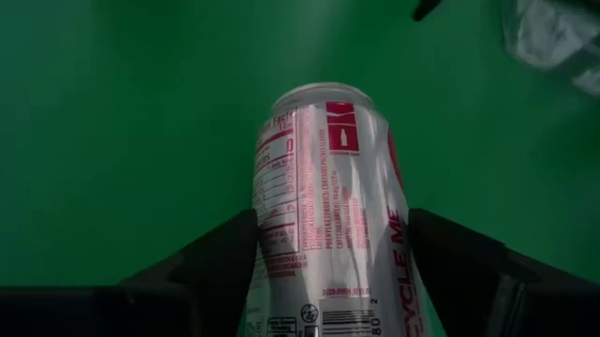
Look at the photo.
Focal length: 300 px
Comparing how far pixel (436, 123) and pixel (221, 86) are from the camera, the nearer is pixel (221, 86).
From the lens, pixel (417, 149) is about 0.203 m away.
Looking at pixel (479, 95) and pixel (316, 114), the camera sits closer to pixel (316, 114).
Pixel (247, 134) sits 0.170 m from the camera.
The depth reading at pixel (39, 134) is 0.139 m.
